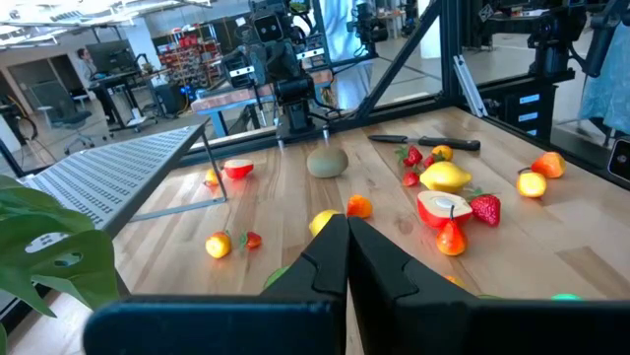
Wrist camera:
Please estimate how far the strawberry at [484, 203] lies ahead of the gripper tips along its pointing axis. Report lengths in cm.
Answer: 22.6
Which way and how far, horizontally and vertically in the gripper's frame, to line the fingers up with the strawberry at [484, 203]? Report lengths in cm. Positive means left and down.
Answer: -17.5, 8.9
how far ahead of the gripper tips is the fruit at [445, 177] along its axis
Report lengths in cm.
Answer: 29.0
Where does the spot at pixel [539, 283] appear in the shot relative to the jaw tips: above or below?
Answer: below
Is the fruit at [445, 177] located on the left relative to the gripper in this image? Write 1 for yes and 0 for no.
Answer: 0
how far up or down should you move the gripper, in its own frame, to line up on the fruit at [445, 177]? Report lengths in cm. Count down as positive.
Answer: 8.2
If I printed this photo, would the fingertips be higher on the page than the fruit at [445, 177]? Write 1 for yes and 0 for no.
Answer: 0
